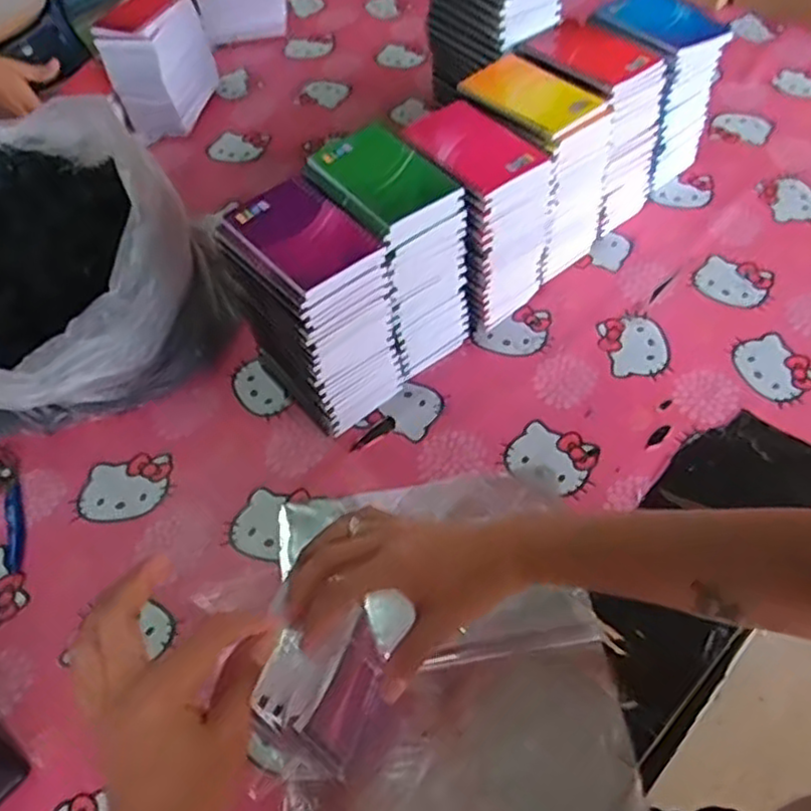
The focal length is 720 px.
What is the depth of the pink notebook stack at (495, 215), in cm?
74.4
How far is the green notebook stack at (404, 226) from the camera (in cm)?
71.3
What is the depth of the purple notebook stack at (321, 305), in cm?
66.6
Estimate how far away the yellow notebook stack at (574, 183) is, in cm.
78.1
